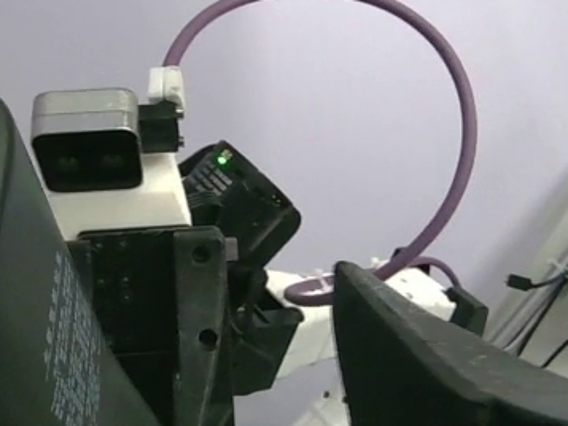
Could you estimate how far the spot at column 48, row 188 is from the camera?
A) 0.146 metres
B) 0.250 metres
B)
depth of the spot at column 455, row 242
A) 0.903 metres
B) 0.502 metres
A)
Can you see whether the spot at column 40, row 334 or the spot at column 424, row 216 is farther from the camera?
A) the spot at column 424, row 216
B) the spot at column 40, row 334
A)
Is the spot at column 248, row 24 nearer than 0.4 metres to the camera or not?
A) No
B) Yes
A)
Checking: how far is the spot at column 548, row 315 from my camera right now?
A) 2.805 metres
B) 0.904 metres
C) 1.592 metres
D) 0.513 metres
B)
How far from the spot at column 48, row 188 is the spot at column 248, row 24?
A) 0.413 metres
B) 0.599 metres
B)
Checking: how far is the spot at column 411, row 150 from my camera right now?
A) 0.866 metres
B) 1.446 metres
C) 0.519 metres
D) 0.311 metres
A)
